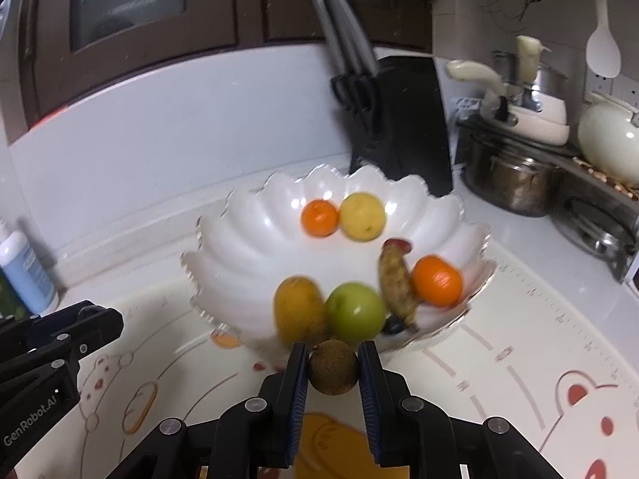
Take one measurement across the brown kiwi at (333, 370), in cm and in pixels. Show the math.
True size: about 2.3 cm
Opposite edges: (333, 339), (333, 395)
Size in pixels = 395 - 339 = 56 px
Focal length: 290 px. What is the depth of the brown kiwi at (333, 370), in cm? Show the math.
Distance from the camera = focal length * true size / size in pixels = 290 * 2.3 / 56 = 11.9 cm
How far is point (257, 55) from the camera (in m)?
0.291
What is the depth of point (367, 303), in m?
0.208
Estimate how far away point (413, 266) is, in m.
0.306
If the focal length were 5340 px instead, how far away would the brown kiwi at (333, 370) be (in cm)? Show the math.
Distance from the camera = focal length * true size / size in pixels = 5340 * 2.3 / 56 = 219.3 cm
